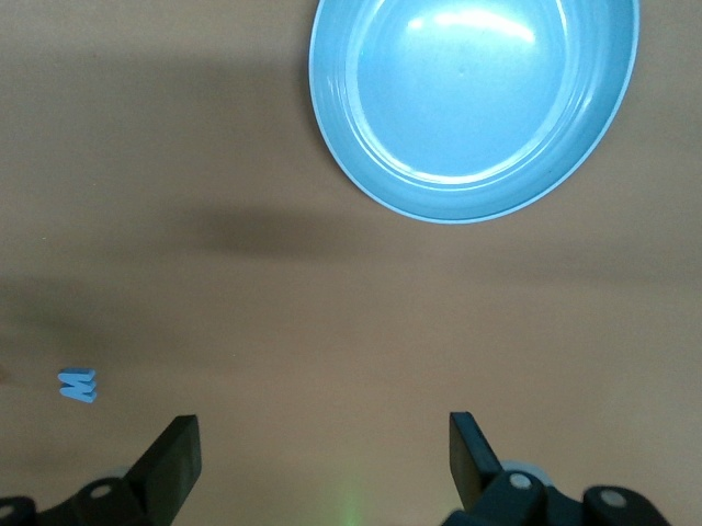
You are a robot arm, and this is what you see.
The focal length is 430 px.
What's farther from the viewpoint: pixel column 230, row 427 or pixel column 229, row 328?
pixel column 230, row 427
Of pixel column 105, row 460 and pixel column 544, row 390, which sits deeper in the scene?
pixel column 105, row 460
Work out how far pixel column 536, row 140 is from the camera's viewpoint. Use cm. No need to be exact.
roughly 29 cm
